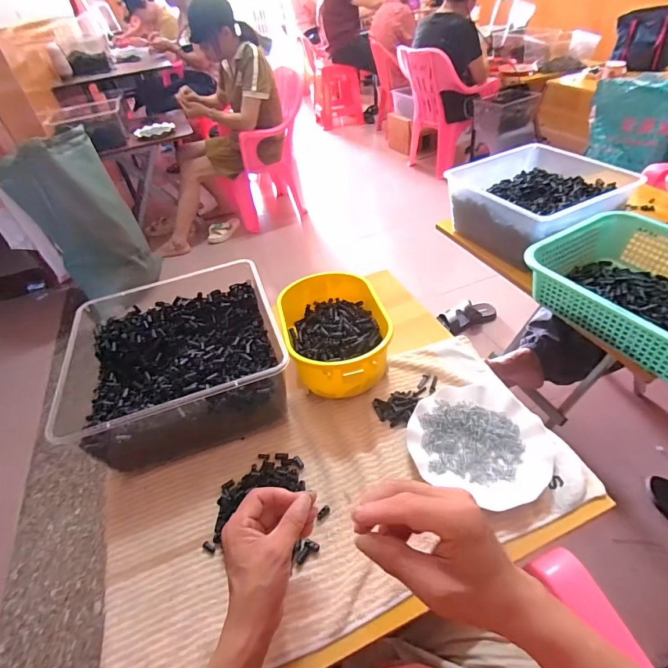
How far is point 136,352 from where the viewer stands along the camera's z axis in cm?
64.4

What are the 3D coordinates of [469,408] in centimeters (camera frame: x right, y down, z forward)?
(20.0, 11.0, 57.7)

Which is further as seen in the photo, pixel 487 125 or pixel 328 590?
pixel 487 125

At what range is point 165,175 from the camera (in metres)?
2.199

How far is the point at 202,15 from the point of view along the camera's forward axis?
173.4 centimetres

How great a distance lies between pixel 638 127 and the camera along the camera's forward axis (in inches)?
55.95

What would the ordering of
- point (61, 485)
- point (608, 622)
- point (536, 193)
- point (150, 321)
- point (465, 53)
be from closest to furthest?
point (608, 622), point (150, 321), point (536, 193), point (61, 485), point (465, 53)

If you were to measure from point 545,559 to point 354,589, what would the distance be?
22.4 cm

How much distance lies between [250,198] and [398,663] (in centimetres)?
212.1

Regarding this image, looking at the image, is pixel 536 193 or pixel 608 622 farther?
pixel 536 193

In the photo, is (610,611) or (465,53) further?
(465,53)

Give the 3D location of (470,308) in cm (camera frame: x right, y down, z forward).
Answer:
(49.9, -9.5, 142.8)

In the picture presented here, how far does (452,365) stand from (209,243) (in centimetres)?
187.1

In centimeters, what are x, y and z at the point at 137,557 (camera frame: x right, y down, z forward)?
(-24.0, 27.4, 47.7)

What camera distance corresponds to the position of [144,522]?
20.32 inches

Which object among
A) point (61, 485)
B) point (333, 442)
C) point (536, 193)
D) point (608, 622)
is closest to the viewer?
point (608, 622)

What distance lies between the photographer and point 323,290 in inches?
29.58

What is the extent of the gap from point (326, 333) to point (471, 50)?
7.127ft

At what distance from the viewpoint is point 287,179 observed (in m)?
2.144

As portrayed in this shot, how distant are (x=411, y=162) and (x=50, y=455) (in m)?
2.565

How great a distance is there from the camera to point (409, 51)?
2.159 metres

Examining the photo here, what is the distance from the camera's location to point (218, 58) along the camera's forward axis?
1855mm

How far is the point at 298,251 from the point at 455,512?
6.837 ft
